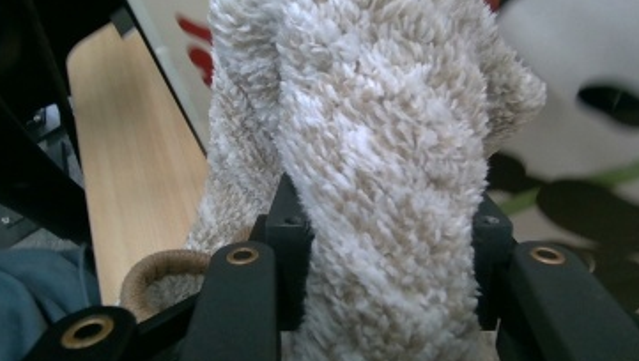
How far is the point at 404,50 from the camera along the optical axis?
0.240 feet

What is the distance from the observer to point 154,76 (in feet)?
1.224

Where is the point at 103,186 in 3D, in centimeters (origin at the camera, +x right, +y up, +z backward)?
(-18.1, -0.5, -33.3)

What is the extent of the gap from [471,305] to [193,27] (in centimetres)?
17.0

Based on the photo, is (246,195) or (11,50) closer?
(246,195)

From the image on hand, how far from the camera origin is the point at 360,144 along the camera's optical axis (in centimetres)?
7.3

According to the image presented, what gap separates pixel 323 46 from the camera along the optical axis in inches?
3.02

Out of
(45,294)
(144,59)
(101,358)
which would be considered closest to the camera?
(101,358)

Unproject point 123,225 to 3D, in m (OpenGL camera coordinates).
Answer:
(-0.152, -0.035, -0.308)

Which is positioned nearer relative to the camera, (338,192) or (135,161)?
(338,192)

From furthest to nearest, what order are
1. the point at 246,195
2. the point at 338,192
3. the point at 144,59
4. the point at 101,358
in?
the point at 144,59
the point at 246,195
the point at 338,192
the point at 101,358

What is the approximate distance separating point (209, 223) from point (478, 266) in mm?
90

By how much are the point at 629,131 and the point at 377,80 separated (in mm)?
94

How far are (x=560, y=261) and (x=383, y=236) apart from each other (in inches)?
1.32

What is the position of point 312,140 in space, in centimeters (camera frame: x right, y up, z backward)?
(-0.1, 0.8, -7.7)

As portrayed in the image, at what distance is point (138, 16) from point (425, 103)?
18.5 centimetres

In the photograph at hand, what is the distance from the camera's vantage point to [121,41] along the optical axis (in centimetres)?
41.5

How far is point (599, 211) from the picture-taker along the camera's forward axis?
138 millimetres

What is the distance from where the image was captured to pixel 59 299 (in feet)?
0.928

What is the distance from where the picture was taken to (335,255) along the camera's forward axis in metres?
0.073

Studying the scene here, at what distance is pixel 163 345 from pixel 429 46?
0.240 feet

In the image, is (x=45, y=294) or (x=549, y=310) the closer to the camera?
(x=549, y=310)

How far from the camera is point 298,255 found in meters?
0.077
